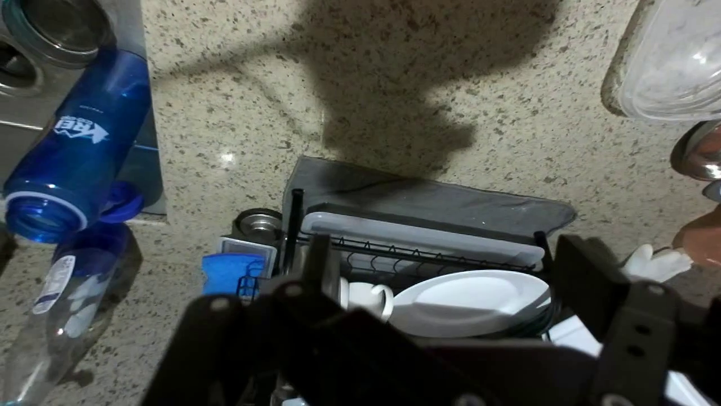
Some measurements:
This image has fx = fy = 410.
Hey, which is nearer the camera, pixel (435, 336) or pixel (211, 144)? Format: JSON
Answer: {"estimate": "pixel (211, 144)"}
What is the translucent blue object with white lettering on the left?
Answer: Bottle
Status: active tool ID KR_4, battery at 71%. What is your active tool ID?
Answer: My active tool ID is KR_4.
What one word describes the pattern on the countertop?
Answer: Speckled
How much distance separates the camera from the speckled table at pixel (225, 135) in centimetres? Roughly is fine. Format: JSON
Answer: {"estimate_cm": 50}
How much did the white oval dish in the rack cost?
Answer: I can't tell its price from the photo.
